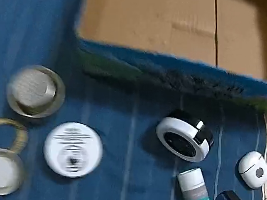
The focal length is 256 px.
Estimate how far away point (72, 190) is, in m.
0.32
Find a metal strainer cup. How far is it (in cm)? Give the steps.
Position in the image: (35, 91)
Endpoints: (21, 115), (50, 69)
Apparent size = sqrt((50 - 21)^2 + (115 - 69)^2) = 54 px
Real size: about 7.0 cm
Depth = focal length * real size / apparent size = 256 * 7.0 / 54 = 33.2 cm
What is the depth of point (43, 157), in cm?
32.3
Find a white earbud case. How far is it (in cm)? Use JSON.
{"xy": [254, 169], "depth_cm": 32.2}
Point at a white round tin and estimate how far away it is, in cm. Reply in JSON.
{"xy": [72, 149], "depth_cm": 30.1}
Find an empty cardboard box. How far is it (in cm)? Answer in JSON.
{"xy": [190, 22], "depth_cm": 38.9}
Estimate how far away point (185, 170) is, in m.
0.33
